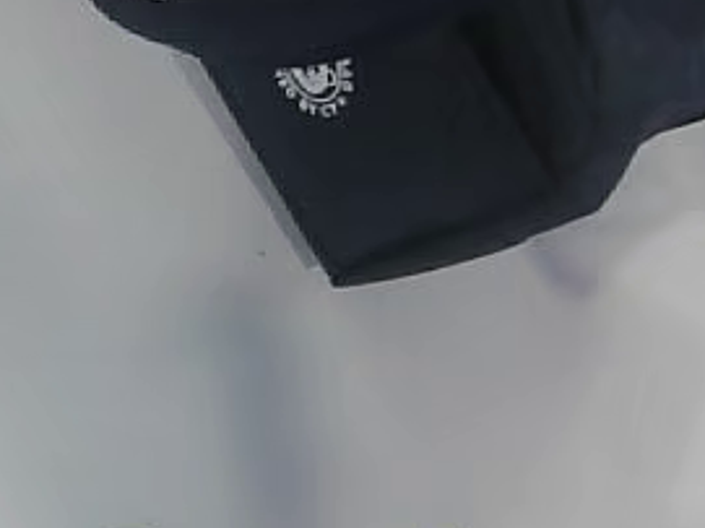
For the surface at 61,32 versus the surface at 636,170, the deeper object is the surface at 636,170.
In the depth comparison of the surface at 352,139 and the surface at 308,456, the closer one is the surface at 352,139.
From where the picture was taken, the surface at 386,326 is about 477 millimetres away.
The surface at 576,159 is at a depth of 361 millimetres.
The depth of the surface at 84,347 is 438 millimetres.
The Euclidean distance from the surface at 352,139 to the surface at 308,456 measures 129 millimetres.
